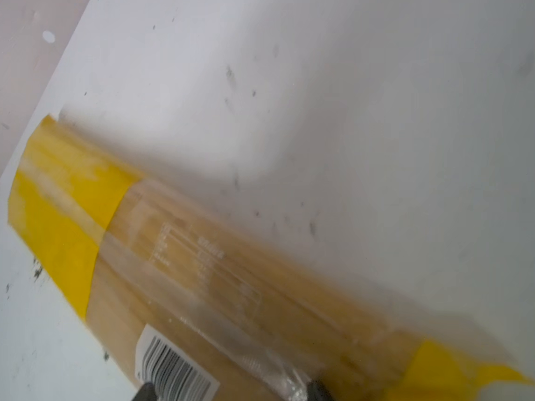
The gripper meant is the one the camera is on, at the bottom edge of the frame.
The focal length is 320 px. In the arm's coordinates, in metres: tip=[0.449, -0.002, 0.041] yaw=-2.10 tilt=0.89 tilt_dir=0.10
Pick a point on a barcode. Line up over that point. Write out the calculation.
Barcode: at (186, 387)
Spot straight below the gripper: (243, 391)
Offset right in the picture ≈ -0.021 m
Offset up in the picture ≈ -0.001 m
Picture right, in the arm's axes = (cos(yaw), sin(yaw)) = (cos(-2.10), sin(-2.10)) = (-0.505, -0.863)
Picture up, in the arm's axes = (-sin(yaw), cos(yaw)) = (0.863, -0.505)
Move = offset right × picture right + offset up × picture up = -0.021 × (-0.505, -0.863) + (-0.001) × (0.863, -0.505) = (0.010, 0.019) m
Target = tip + move = (0.449, -0.002) + (0.010, 0.019) = (0.459, 0.017) m
Distance to move = √(0.010² + 0.019²) = 0.021 m
Lined up to begin with (within 0.02 m)? 0.021 ≥ 0.02, so no
